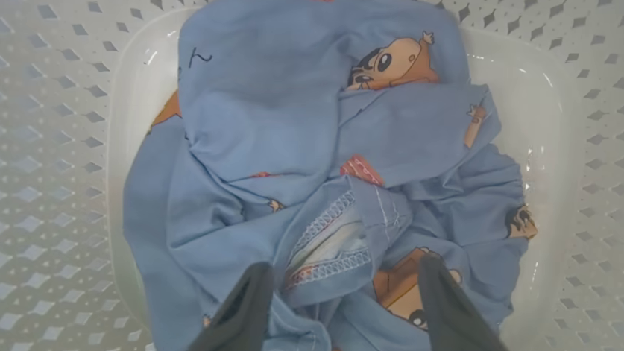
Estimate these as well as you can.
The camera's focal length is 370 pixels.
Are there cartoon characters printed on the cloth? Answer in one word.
Yes
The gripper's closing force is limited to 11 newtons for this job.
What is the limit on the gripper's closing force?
The gripper's closing force is limited to 11 newtons.
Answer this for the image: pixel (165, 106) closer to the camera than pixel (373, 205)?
No
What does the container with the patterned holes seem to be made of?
It seems to be made of plastic.
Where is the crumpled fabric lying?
It is lying in the bottom of a pale basket with perforated sides.
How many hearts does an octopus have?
An octopus has three hearts.
